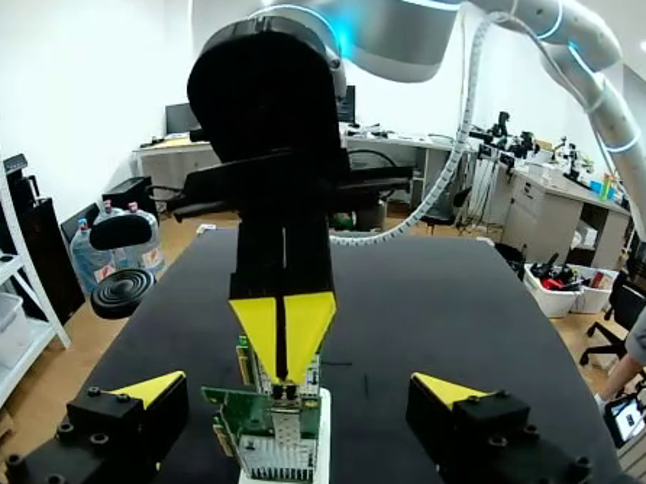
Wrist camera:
Q: Distance of the spot at (497, 157) from the lens?
Options: 37.6 inches | 76.6 inches
A: 76.6 inches
Q: Tell me how far into the scene the spot at (286, 290) sits, measured from the camera.
Options: 2.6 inches | 5.1 inches
A: 5.1 inches
Q: So how far is the spot at (160, 390) from the spot at (497, 157)?
Options: 94.9 inches | 64.5 inches
A: 94.9 inches
Q: The spot at (417, 449) or the spot at (446, 152): which one is farther away from the camera?
Options: the spot at (446, 152) | the spot at (417, 449)
A: the spot at (446, 152)
Q: which is deeper the spot at (160, 390) or the spot at (545, 312)
Options: the spot at (160, 390) | the spot at (545, 312)
A: the spot at (545, 312)
Q: what is distance of the spot at (372, 391) to the camera
Options: 22.0 inches | 12.2 inches | 6.8 inches
A: 12.2 inches
